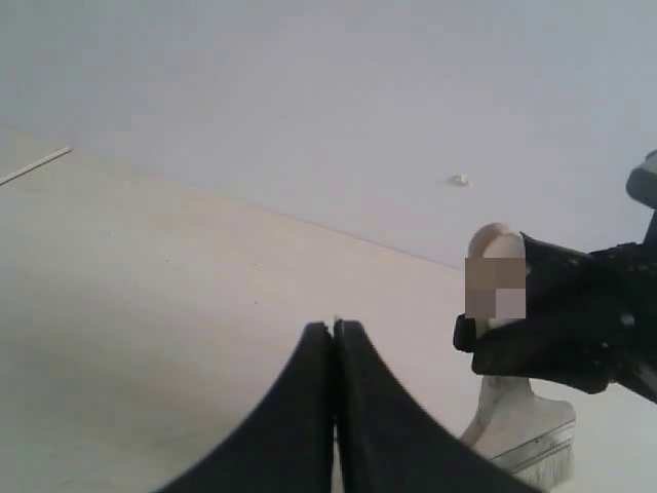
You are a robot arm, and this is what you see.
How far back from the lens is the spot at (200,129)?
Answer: 67.4 centimeters
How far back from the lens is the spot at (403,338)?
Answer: 52.9 centimeters
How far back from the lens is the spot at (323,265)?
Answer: 62.0 centimeters
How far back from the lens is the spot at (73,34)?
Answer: 63.5 centimeters
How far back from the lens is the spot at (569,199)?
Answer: 66.8 centimeters
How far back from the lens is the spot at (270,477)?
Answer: 6.1 centimeters
